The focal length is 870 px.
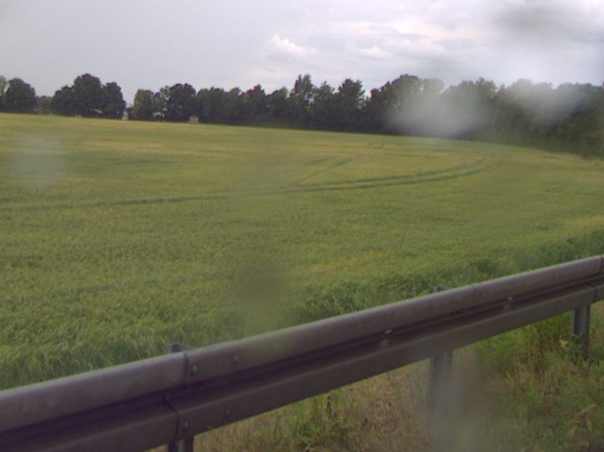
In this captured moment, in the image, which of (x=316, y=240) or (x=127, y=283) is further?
(x=316, y=240)

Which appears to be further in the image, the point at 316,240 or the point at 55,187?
the point at 55,187

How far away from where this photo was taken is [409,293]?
569 inches

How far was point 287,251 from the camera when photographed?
61.3 feet

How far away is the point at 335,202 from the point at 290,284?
60.0 feet

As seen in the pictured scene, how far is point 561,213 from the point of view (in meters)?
33.3

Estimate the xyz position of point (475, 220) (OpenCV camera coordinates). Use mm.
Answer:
(4996, -217, 28513)

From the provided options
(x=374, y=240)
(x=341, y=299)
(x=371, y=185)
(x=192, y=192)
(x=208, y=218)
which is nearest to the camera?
(x=341, y=299)

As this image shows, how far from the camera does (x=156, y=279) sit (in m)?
13.5

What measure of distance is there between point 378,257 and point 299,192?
17052mm

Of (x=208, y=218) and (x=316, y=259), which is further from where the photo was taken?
(x=208, y=218)

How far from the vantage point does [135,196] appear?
2851 cm

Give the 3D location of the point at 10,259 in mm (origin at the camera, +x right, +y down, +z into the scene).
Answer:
(-4973, 617, 14590)

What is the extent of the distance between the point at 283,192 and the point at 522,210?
8.43m

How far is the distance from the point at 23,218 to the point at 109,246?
4563 mm

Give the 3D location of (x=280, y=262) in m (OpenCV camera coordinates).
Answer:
(-0.40, 0.64, 16.45)

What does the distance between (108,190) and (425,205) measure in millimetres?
11170

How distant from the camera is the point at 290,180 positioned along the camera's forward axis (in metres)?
42.6

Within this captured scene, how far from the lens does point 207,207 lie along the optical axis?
26.8 metres

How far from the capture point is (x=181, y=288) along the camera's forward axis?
41.3ft

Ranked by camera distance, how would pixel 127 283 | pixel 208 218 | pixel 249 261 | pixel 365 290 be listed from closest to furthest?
pixel 127 283, pixel 365 290, pixel 249 261, pixel 208 218

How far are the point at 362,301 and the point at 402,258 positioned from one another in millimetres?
5961

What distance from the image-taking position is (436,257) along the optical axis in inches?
714
